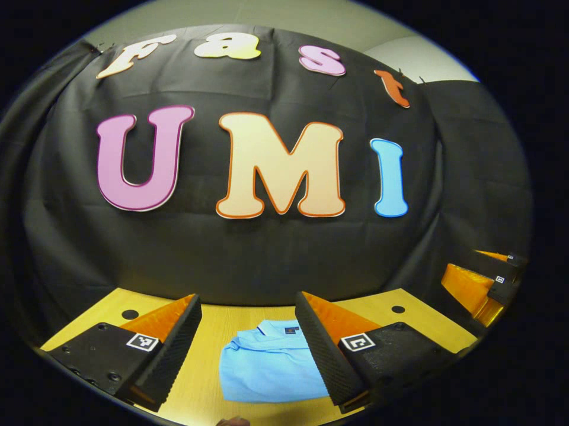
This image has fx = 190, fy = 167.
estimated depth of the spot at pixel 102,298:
33.3 cm
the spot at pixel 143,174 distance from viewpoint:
35.7 cm
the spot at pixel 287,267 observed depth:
48.7 cm
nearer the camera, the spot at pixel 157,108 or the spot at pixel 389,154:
the spot at pixel 157,108
